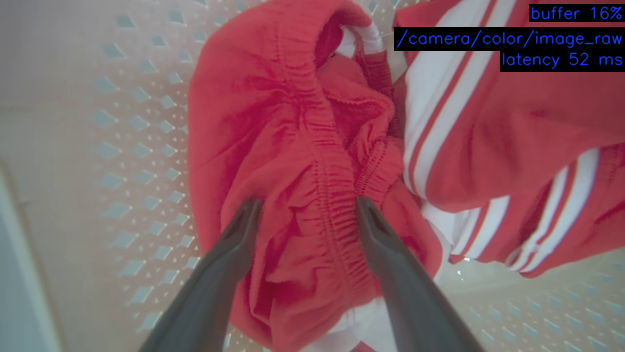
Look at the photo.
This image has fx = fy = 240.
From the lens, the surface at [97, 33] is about 8.9 centimetres away.
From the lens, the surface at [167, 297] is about 12.6 centimetres away.
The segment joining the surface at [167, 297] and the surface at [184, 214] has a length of 4.7 centimetres.
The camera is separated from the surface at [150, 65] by 11.4 centimetres.
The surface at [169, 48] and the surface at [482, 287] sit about 24.7 centimetres from each other.
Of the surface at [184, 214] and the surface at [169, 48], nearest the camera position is the surface at [169, 48].
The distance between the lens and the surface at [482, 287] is 16.9 centimetres.
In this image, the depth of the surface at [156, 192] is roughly 13.2 centimetres.
